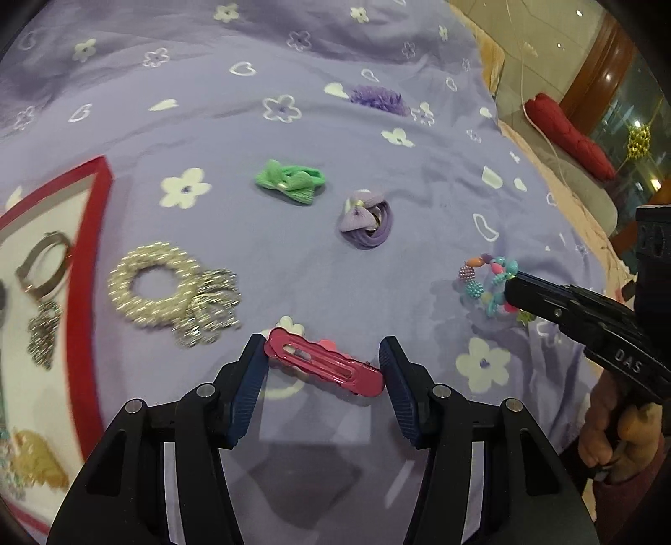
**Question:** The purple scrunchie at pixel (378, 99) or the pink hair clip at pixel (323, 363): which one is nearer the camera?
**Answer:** The pink hair clip is closer to the camera.

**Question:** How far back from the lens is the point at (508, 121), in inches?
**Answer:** 31.6 in, roughly.

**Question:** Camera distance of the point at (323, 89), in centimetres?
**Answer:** 31.5 cm or so.

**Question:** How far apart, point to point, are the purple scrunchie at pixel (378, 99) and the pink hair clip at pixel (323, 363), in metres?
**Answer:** That's roughly 0.331 m.

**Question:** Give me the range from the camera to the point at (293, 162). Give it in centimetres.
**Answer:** Roughly 21.1 cm from the viewpoint.

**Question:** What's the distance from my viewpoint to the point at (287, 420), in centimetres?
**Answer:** It's 11.5 cm away.

